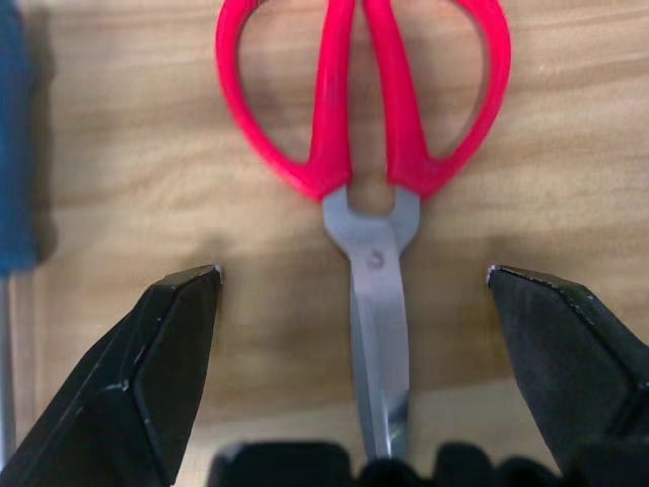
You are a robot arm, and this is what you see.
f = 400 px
Q: How far away from the viewer does point [233, 292] sit? In cm, please.
A: Maybe 10.7 cm.
Q: How far away from the viewer does point [314, 221] sit? In cm, please.
A: Maybe 11.2 cm.
Q: How far away from the viewer does point [280, 359] sit? In cm, please.
A: Maybe 10.3 cm.
Q: How far away from the viewer does point [85, 82] sit? In cm, please.
A: Maybe 12.2 cm.
Q: How far away from the viewer does point [562, 298] sit? In cm, please.
A: Maybe 7.5 cm.
Q: How far away from the viewer does point [421, 383] sit? In cm, please.
A: Maybe 10.1 cm.
Q: Guess how far point [123, 44] is from the lens. In cm, please.
A: Point [123, 44] sits about 12.5 cm away.
